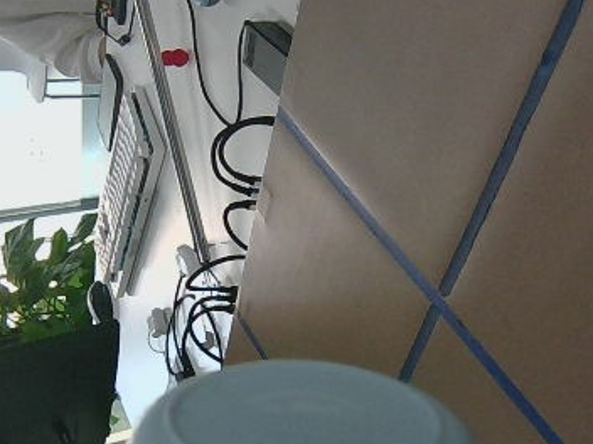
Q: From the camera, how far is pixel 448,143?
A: 48.6 cm
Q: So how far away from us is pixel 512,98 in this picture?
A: 43.7 cm
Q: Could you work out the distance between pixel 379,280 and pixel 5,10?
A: 125.4 cm
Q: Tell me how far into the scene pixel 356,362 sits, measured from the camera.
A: 61.6 cm
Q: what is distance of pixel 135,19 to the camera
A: 114.7 cm
